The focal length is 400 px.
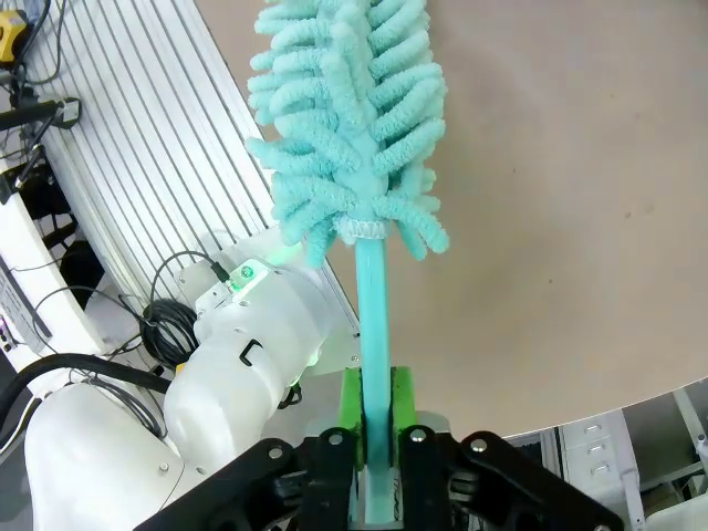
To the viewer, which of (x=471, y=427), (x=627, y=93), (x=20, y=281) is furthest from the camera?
(x=20, y=281)

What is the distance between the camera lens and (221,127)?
1.559 ft

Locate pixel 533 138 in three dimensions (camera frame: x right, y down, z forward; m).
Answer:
(0.136, -0.103, 0.267)

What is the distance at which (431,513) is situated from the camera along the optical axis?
76mm

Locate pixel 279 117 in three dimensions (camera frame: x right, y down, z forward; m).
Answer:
(-0.022, -0.046, 0.110)

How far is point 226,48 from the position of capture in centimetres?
28.9

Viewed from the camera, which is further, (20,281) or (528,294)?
(20,281)

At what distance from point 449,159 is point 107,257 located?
624mm

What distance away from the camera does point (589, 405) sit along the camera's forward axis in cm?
36.2

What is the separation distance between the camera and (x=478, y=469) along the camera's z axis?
0.302 ft

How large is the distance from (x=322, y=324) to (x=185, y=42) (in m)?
0.429

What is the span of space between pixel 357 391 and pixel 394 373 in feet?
0.049

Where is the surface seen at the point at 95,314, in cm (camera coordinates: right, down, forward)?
(-51.8, 8.0, 68.5)

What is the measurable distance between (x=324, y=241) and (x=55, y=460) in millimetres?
267

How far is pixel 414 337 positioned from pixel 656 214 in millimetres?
251

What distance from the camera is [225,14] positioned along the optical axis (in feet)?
0.903

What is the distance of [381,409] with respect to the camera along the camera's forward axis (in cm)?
12.1

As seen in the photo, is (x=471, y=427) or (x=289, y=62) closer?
(x=289, y=62)

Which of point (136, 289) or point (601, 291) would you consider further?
point (136, 289)

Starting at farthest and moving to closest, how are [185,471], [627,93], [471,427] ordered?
[471,427] → [185,471] → [627,93]

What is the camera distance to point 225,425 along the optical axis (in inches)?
13.39

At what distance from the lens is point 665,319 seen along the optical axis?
29.7 centimetres

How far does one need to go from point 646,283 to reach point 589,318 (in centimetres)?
6.4
